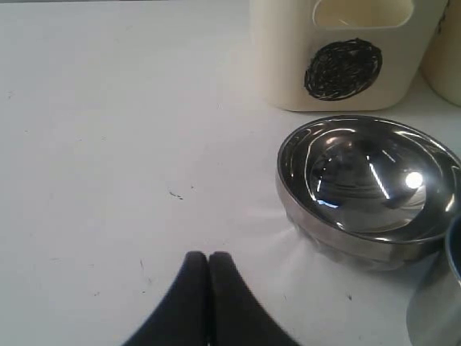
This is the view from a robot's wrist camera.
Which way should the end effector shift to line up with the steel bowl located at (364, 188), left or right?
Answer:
right
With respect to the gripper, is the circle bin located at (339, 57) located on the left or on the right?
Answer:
right
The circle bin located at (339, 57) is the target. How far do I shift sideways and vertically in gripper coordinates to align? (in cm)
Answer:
11.7 right, 4.6 up
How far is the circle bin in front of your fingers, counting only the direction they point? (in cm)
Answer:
25.8
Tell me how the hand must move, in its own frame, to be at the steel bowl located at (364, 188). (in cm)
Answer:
10.6 right, 2.9 down, 14.2 forward
